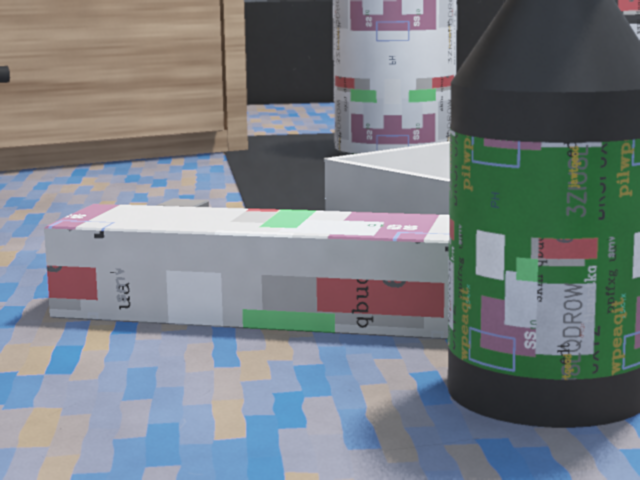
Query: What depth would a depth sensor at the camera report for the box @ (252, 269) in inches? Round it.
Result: 17
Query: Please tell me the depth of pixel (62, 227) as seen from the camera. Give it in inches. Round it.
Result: 18
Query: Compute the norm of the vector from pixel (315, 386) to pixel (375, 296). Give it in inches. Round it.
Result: 2
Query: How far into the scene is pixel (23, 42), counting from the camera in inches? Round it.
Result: 31
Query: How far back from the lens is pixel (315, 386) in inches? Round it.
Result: 15
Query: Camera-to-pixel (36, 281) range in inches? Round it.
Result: 20
